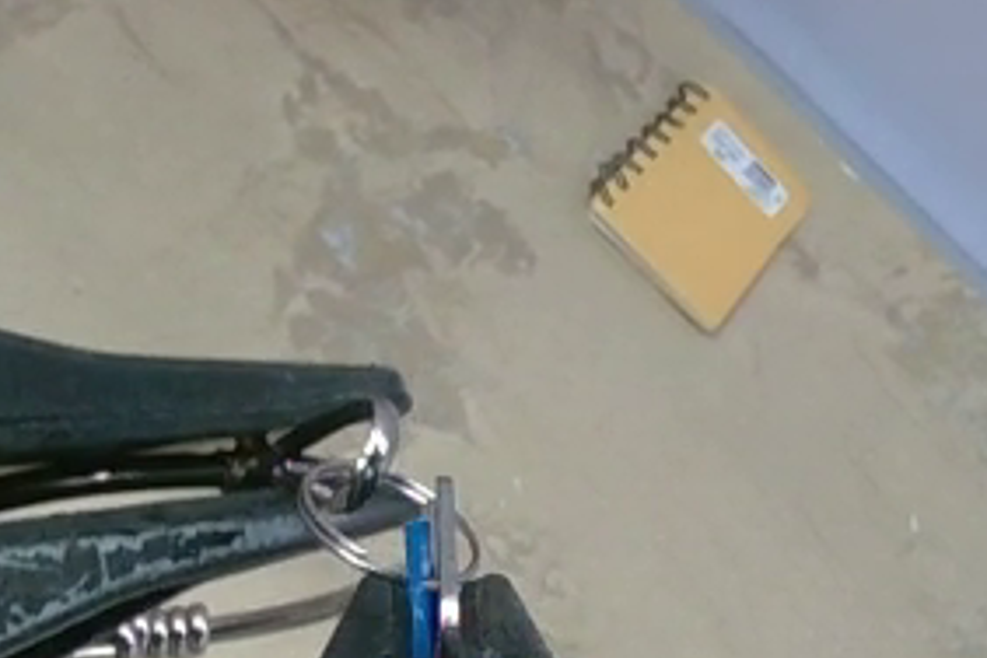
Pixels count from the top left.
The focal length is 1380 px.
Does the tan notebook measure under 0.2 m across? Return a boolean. True
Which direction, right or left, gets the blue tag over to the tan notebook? Right
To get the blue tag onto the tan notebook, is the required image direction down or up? Up
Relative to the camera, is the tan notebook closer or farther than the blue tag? Farther
